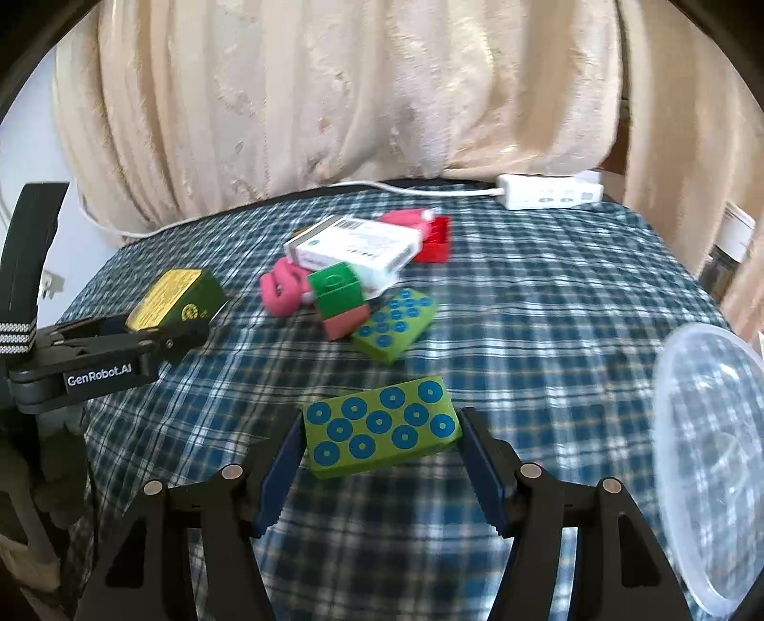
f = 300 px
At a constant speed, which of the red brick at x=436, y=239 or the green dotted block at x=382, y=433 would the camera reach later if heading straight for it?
the red brick
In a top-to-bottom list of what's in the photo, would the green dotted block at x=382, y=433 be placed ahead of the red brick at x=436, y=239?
no
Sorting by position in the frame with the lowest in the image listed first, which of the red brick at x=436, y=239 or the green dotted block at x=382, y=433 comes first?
the green dotted block
